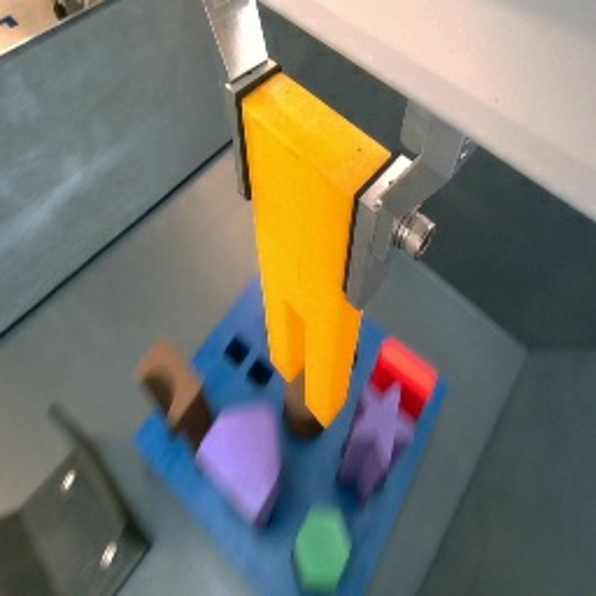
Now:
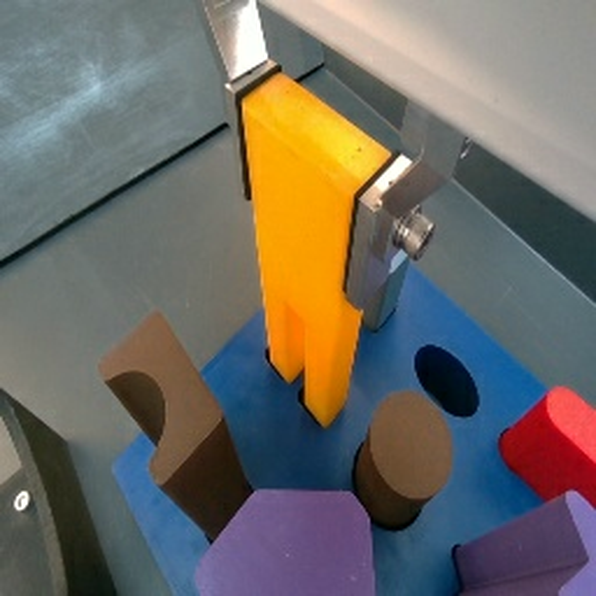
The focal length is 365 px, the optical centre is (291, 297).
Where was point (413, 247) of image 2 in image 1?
on the gripper
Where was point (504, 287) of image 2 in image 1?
[384, 278]
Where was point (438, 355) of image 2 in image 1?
hidden
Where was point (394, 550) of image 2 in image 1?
[311, 449]
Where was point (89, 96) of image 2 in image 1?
[72, 183]
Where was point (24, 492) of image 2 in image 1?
[71, 470]
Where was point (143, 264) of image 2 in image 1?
[129, 304]
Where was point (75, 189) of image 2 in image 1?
[68, 255]
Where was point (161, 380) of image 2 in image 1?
[172, 368]
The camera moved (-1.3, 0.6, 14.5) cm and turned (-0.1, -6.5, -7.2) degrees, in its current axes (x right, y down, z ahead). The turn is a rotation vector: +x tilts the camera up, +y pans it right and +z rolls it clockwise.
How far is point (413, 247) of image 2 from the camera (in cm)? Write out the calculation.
Same point in image 1: it moves with the camera, so can't triangulate
Depth: about 10.6 cm
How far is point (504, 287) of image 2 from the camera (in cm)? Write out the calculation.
Same point in image 1: (384, 278)
Lens distortion: small
With the camera's turn undone = (384, 278) rotated by (0.1, 6.5, 7.2) degrees = (431, 292)
Disparity in x = 431 - 504 = -73 px
Pixels from centre = 431 - 291 = 140 px
Depth = (focal length * move right - pixels from centre * move ahead) / disparity = (365 * (-1.3) - 140 * 14.5) / (-73) = (-474.5 - 2030) / (-73) = -2504.5 / (-73) = 34.3 cm
